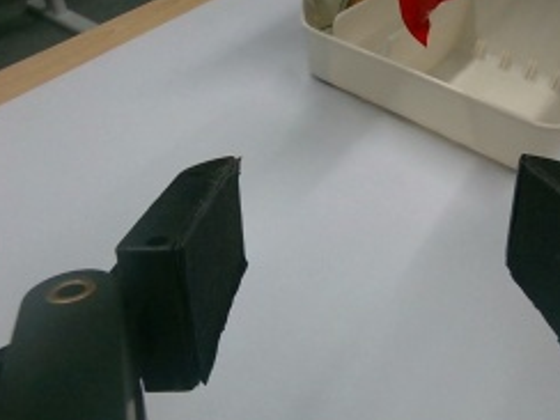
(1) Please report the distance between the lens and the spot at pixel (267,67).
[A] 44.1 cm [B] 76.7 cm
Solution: [A]
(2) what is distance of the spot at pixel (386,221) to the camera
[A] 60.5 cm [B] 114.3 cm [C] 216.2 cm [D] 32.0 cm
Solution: [D]
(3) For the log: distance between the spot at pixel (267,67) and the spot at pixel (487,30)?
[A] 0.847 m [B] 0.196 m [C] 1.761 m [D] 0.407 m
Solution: [B]
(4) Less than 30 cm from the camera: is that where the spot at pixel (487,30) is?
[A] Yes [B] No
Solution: [B]
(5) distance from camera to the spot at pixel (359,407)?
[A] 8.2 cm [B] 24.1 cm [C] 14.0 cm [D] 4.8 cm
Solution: [B]
